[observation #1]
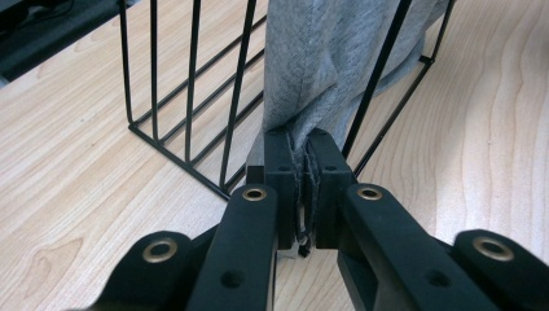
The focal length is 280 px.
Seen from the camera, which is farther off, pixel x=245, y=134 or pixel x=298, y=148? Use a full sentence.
Checking pixel x=245, y=134 against pixel x=298, y=148, the farther from the camera turns out to be pixel x=245, y=134.
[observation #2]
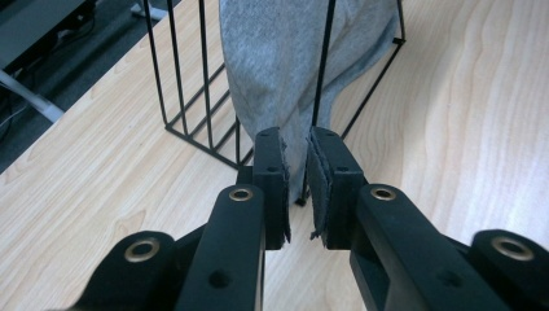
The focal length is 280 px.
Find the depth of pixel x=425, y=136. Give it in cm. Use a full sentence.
As far as I can tell, pixel x=425, y=136 is 22 cm from the camera.
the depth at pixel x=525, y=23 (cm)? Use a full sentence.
Pixel x=525, y=23 is at a depth of 26 cm.
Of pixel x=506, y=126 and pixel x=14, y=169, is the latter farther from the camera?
yes
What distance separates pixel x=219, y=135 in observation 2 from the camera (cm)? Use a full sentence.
Pixel x=219, y=135 in observation 2 is at a depth of 26 cm.
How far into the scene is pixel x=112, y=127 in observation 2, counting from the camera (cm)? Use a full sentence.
Pixel x=112, y=127 in observation 2 has a depth from the camera of 30 cm.
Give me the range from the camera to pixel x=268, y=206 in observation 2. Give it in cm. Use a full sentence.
Pixel x=268, y=206 in observation 2 lies at roughly 8 cm from the camera.
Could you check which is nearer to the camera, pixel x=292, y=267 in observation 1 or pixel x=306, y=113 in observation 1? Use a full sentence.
When pixel x=292, y=267 in observation 1 and pixel x=306, y=113 in observation 1 are compared by distance to the camera, the closer is pixel x=306, y=113 in observation 1.
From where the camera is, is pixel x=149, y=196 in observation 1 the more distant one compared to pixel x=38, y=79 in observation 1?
no
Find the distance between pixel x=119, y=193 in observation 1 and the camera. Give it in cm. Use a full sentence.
Measured from the camera, pixel x=119, y=193 in observation 1 is 19 cm away.
